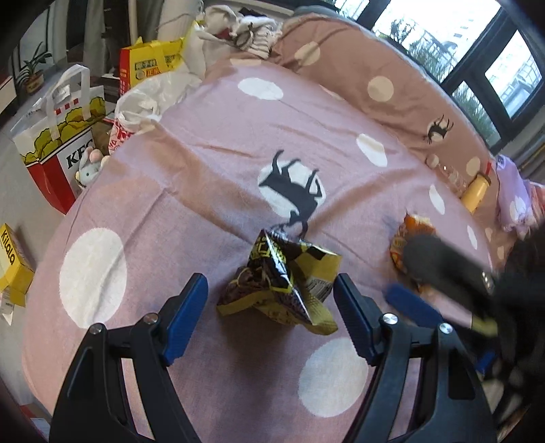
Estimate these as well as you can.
Quick one: depth of the spot at pixel x=225, y=163? Tell me briefly. 17.7 cm, roughly.
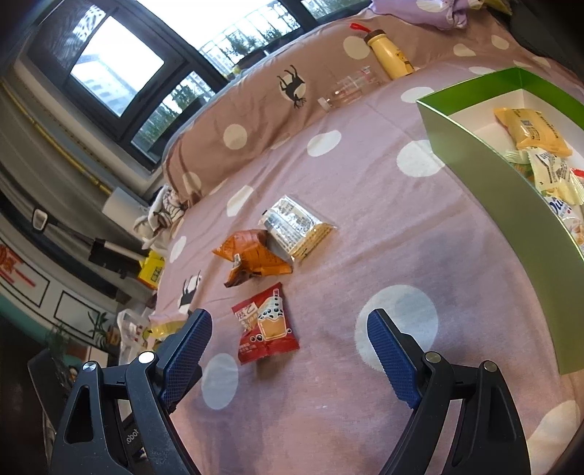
Quick one: depth of the spot at pixel x=352, y=438? Tell me briefly. 11.7 cm, roughly.
